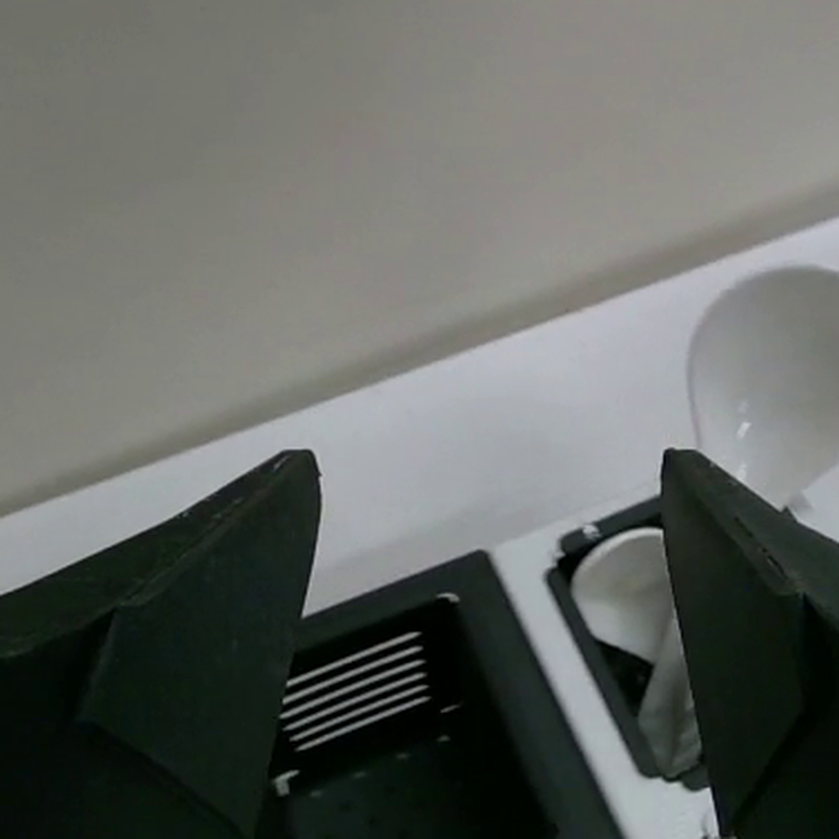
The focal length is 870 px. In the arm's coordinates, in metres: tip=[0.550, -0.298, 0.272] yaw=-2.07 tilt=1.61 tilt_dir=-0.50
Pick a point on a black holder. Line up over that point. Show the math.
Black holder: pixel (521, 670)
Where the gripper would land: (470, 827)
Offset right in the image ≈ 0.013 m
Offset up in the image ≈ 0.016 m
Image right, in the arm's axes = (cos(yaw), sin(yaw)) = (cos(-2.07), sin(-2.07)) = (-0.479, -0.878)
Image up, in the arm's axes = (-sin(yaw), cos(yaw)) = (0.878, -0.479)
Move = offset right * image right + offset up * image up = 0.013 * (-0.479, -0.878) + 0.016 * (0.878, -0.479) = (0.008, -0.019) m
Target = tip + move = (0.550, -0.298) + (0.008, -0.019) = (0.558, -0.317) m
Length of the move = sqrt(0.008^2 + (-0.019)^2) = 0.021 m
Lined up before moving (within 0.02 m)? 0.021 >= 0.02, so no
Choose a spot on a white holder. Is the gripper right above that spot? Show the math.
White holder: pixel (624, 588)
Where the gripper would land: (470, 827)
Offset right in the image ≈ 0.047 m
Offset up in the image ≈ 0.049 m
Image right, in the arm's axes = (cos(yaw), sin(yaw)) = (cos(-2.07), sin(-2.07)) = (-0.479, -0.878)
Image up, in the arm's axes = (-sin(yaw), cos(yaw)) = (0.878, -0.479)
Move = offset right * image right + offset up * image up = 0.047 * (-0.479, -0.878) + 0.049 * (0.878, -0.479) = (0.021, -0.065) m
Target = tip + move = (0.550, -0.298) + (0.021, -0.065) = (0.571, -0.363) m
Length of the move = sqrt(0.021^2 + (-0.065)^2) = 0.068 m
Lined up (within 0.02 m)? 0.068 >= 0.02, so no
